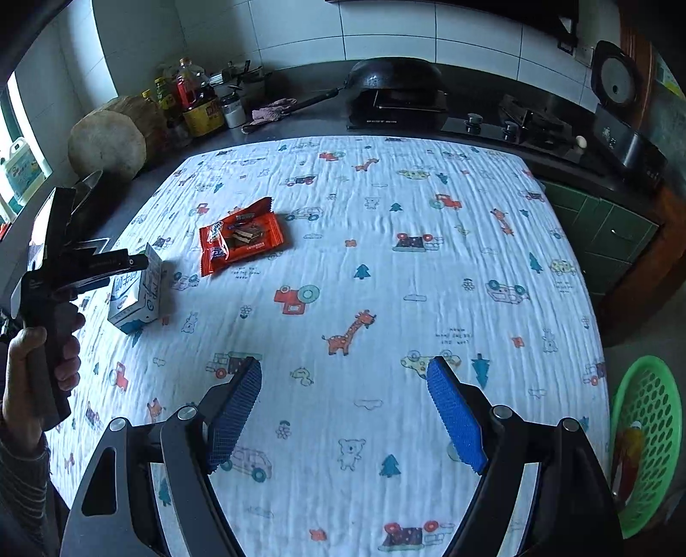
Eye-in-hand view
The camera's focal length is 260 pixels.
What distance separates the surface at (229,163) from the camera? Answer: 0.462 m
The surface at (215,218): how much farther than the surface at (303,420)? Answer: 0.163 m
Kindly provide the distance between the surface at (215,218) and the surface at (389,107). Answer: 0.550 m
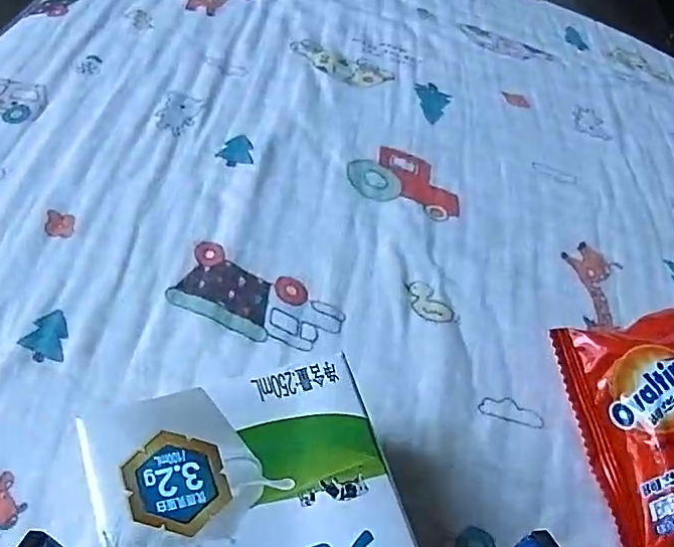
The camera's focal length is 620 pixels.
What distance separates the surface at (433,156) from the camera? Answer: 0.259 m
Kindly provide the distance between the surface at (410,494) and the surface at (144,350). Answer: 0.091 m
